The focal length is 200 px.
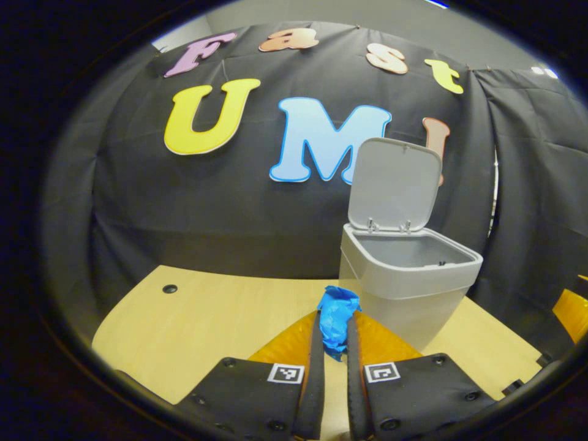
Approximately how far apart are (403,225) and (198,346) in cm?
59.6

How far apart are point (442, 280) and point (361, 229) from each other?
0.732 ft

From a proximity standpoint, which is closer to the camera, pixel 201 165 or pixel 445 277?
pixel 445 277

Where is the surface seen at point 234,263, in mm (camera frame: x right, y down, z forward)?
(-216, 168, 659)

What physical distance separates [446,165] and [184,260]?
1097 mm

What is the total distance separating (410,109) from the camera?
532 millimetres

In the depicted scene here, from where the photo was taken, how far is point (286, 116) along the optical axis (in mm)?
533

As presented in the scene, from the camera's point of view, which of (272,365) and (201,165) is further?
(201,165)

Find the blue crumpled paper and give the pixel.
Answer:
[335,313]

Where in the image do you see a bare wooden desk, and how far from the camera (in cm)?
[217, 318], 45.7 cm

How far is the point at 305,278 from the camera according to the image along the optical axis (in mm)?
698

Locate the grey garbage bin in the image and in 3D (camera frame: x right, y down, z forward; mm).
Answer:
[409,276], at (135, 76, 195)

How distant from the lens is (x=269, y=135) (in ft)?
1.812

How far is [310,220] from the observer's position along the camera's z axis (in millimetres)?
630

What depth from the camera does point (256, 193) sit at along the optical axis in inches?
23.61

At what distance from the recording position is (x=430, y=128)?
0.542 metres

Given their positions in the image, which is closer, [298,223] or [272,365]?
[272,365]

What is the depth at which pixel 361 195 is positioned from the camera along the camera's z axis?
1.236 feet

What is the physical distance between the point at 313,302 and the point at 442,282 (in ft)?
1.426

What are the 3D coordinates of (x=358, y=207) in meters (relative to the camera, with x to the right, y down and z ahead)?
(0.132, -0.030, 0.387)
